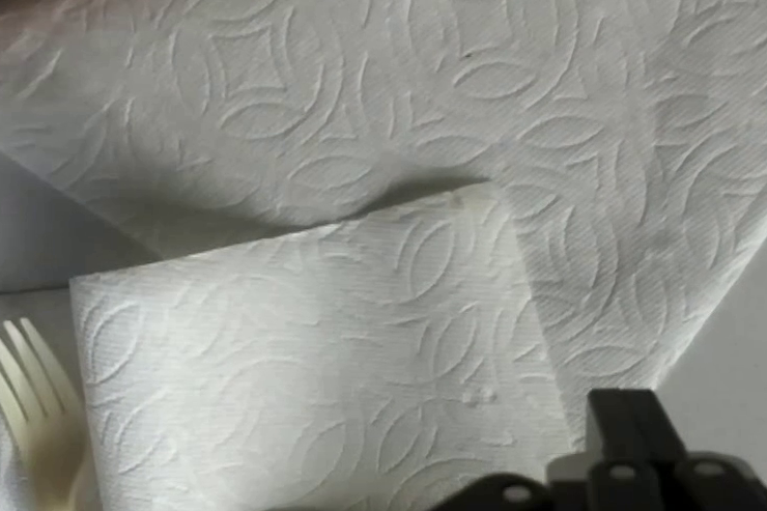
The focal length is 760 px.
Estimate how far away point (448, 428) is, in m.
0.253
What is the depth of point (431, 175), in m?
0.245
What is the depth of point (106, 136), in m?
0.243
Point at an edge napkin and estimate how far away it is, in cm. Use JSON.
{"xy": [442, 119], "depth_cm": 24.3}
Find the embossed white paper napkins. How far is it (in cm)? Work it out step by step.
Pixel: (318, 356)
Edge pixels: (104, 506), (561, 398)
Span in pixels = √((561 - 104)² + (506 - 398)²) = 470 px
Real span ≈ 14.4 cm
Distance from the camera = focal length · real span / span in pixels = 760 · 14.4 / 470 = 23.3 cm
